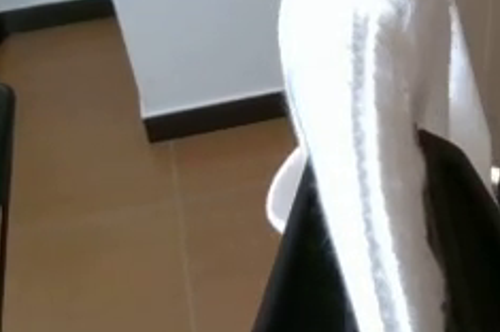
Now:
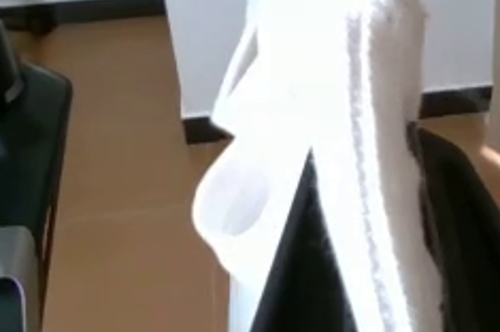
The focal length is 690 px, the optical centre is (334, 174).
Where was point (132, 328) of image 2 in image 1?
[110, 331]
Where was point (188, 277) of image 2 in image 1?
[161, 276]
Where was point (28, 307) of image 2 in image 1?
out of view
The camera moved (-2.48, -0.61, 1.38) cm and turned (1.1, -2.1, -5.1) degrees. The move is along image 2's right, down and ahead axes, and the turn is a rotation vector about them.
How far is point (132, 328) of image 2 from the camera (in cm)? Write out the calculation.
Match in image 1: (110, 331)
Lens distortion: small
Corrected for the turn = (110, 331) rotated by (-1.1, 2.1, 5.1) degrees = (123, 324)
Shift in x = 123 - 132 = -9 px, too small to triangulate
Depth by eye ~ 154.3 cm
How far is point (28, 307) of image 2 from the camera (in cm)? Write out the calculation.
Match in image 1: out of view, so can't triangulate
Depth by eye ~ 47.7 cm
